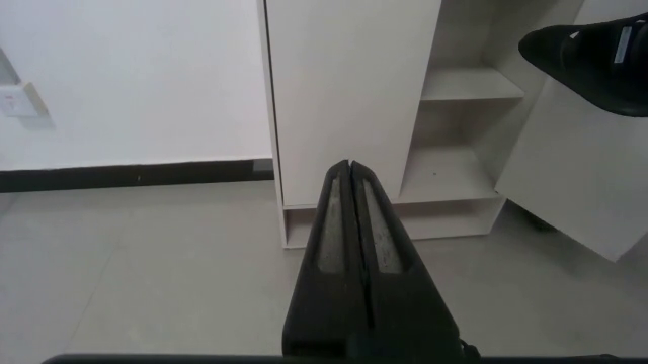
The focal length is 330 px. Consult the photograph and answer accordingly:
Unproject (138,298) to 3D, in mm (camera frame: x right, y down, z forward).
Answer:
(-327, 203, 579)

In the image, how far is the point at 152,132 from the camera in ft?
2.309

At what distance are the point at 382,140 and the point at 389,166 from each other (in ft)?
0.184

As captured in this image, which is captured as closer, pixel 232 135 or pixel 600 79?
pixel 600 79

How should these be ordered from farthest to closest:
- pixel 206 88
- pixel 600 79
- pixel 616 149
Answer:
pixel 206 88
pixel 616 149
pixel 600 79

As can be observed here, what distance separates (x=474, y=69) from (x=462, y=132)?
0.161 meters

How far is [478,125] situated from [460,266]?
0.291m

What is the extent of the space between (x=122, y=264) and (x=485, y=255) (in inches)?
28.45

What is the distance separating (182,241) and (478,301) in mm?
583

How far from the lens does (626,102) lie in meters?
0.274

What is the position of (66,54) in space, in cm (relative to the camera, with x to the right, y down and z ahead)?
(-46.9, -23.8, 59.8)

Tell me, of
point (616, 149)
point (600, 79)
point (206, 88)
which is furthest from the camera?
point (206, 88)

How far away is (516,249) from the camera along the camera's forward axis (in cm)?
68.9

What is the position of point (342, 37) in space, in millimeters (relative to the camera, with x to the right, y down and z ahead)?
(25, -183, 411)

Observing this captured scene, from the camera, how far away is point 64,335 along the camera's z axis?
53.2 cm

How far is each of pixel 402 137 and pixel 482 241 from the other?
34.5 centimetres

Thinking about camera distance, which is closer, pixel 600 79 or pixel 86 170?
pixel 600 79

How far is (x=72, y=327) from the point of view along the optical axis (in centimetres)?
54.2

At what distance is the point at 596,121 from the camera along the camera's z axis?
0.460m

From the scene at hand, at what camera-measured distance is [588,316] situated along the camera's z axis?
0.578m

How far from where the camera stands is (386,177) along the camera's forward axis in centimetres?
56.4

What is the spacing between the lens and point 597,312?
0.583 m

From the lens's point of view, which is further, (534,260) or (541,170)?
(534,260)
